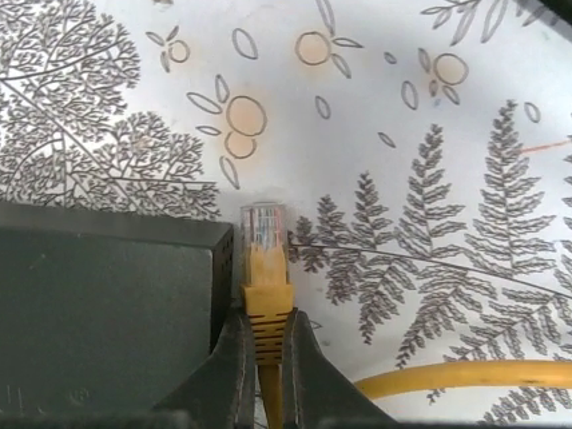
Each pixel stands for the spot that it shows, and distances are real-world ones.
[request] Could you work out the distance between the spot at <218, 130> and the spot at <412, 229>?
[reply] 5.8 centimetres
[request] Estimate, in the real 3D scene, the distance from the spot at <64, 76> to the spot at <325, 401>.
[reply] 11.7 centimetres
[request] Can you tell how far the spot at <20, 292> is from the camera?
[reply] 13.1 centimetres
[request] Estimate how far from the lens the spot at <412, 229> is.
[reply] 13.9 centimetres
[request] how far behind the spot at <325, 401>, depth-wise, is the spot at <218, 130>?
[reply] 6.2 centimetres
[request] Estimate the distance that separates the spot at <242, 165> and the spot at <20, 292>.
[reply] 6.6 centimetres
[request] Estimate how far from the lens the spot at <64, 76> is.
[reply] 14.8 centimetres
[request] Is the separation between the spot at <247, 124> and the camera under 30 centimetres? (yes/no)
[reply] yes
